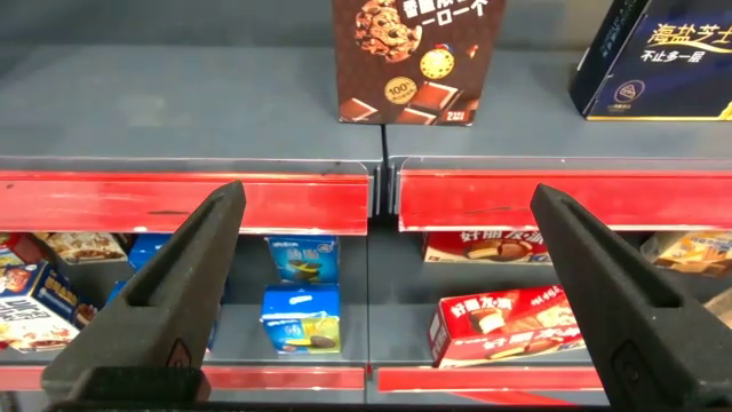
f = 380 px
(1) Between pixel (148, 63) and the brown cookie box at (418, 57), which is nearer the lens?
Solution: the brown cookie box at (418, 57)
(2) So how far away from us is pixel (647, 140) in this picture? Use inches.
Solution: about 9.5in
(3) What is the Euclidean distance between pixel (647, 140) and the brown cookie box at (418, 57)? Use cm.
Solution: about 16.0cm
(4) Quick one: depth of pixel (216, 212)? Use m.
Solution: about 0.103m
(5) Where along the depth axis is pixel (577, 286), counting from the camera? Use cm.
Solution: about 9.9cm
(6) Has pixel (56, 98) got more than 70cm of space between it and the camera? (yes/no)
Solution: no
